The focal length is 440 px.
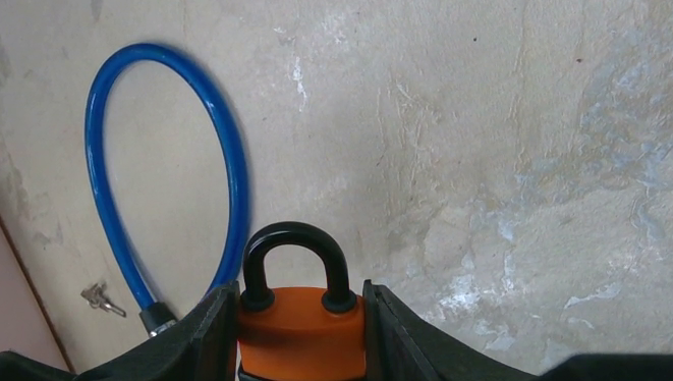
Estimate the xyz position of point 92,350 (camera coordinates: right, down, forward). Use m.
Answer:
(-0.272, 0.178, 0.465)

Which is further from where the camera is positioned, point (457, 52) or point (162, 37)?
point (162, 37)

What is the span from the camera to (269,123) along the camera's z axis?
0.900 ft

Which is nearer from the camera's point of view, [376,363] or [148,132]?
[376,363]

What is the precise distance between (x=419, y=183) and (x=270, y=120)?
0.330 ft

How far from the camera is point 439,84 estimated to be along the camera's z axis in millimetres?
220

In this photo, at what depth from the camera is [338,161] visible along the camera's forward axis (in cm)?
25.7

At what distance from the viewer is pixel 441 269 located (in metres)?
0.241

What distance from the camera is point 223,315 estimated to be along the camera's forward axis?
111 mm

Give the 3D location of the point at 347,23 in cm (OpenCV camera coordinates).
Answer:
(0.5, -8.6, 23.5)

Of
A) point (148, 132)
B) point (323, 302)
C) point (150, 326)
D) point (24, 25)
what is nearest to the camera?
point (323, 302)

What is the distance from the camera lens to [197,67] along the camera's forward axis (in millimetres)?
287

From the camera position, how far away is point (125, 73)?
0.329 m

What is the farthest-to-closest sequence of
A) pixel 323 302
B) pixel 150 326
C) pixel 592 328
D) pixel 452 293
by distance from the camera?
pixel 150 326 > pixel 452 293 > pixel 592 328 > pixel 323 302

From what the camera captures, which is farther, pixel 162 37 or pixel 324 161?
pixel 162 37

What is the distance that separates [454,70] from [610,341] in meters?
0.146

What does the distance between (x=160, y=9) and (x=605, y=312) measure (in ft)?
1.030

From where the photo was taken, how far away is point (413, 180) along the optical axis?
0.237 m

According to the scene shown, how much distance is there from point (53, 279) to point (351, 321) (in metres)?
0.467

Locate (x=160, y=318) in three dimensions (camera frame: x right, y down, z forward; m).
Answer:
(-0.149, 0.108, 0.359)

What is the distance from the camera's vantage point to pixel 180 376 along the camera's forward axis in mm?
74

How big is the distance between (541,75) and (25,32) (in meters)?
0.420

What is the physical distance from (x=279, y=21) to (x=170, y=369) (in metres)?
0.221
